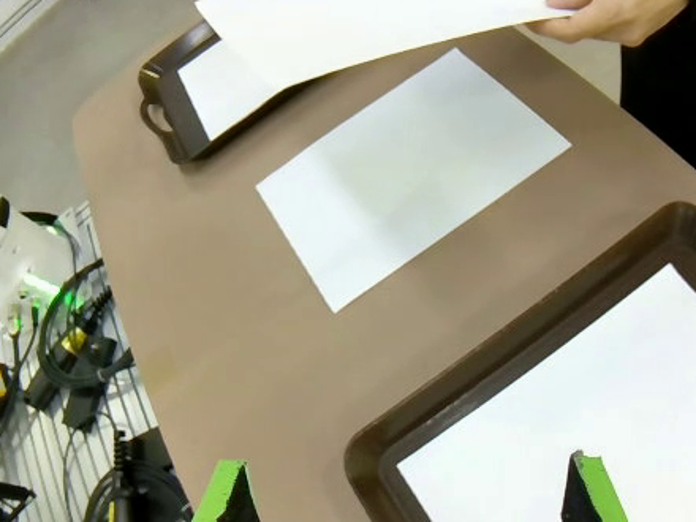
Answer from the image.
What's the z-distance of the spot at <136, 429> from the camera? Answer: 75.4 cm.
Does the spot at <461, 402> fall at a range of less than 100 cm from the camera? Reply YES or NO. Answer: YES.
closer to camera: the spot at <16, 51> or the spot at <147, 116>? Answer: The spot at <147, 116>.
Which of the two, the spot at <211, 152> or the spot at <239, 378>, is further from the camera? Answer: The spot at <211, 152>.
Give the depth of the spot at <669, 340> relative to the camera. Answer: 42.3 cm.
Could you work out the distance between the spot at <136, 429> and the spot at <669, 340>? Answer: 68.2 cm.
